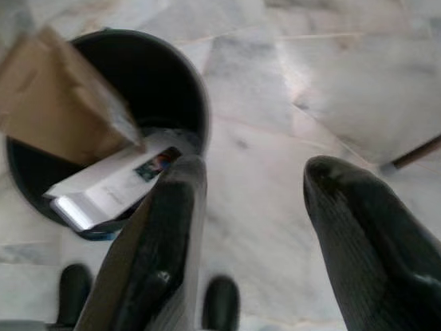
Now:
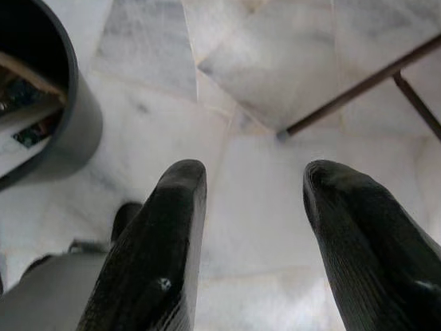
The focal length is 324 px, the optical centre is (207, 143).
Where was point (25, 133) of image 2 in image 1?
[144, 168]
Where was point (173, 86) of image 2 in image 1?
[270, 122]
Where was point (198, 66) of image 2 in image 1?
[294, 102]
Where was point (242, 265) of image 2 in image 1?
hidden
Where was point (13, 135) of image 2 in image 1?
[135, 169]
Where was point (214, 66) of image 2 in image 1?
[309, 102]
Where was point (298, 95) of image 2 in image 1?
[401, 127]
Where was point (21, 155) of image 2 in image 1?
[143, 188]
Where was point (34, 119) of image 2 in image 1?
[150, 154]
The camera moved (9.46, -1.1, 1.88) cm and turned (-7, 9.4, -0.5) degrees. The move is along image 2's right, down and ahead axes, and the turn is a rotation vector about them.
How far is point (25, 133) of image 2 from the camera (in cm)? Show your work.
Same point in image 1: (144, 168)
Lens distortion: small
Corrected for the turn = (144, 168) rotated by (7, -9.4, 0.5) degrees = (87, 128)
Shift in x = 87 - 25 = 62 px
Pixels from centre = 87 - 207 = -120 px
Depth = (focal length × move right - pixels from centre × move ahead) / shift = (324 × 9.46 - (-120) × 1.88) / 62 = (3065.04 - (-225.6)) / 62 = 3290.64 / 62 = 53.1 cm
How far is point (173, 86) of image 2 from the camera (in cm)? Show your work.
Same point in image 1: (270, 122)
Lens distortion: small
Corrected for the turn = (270, 122) rotated by (7, -9.4, 0.5) degrees = (217, 83)
Shift in x = 217 - 173 = 44 px
Pixels from centre = 217 - 207 = 10 px
Depth = (focal length × move right - pixels from centre × move ahead) / shift = (324 × 9.46 - 10 × 1.88) / 44 = (3065.04 - 18.8) / 44 = 3046.24 / 44 = 69.2 cm
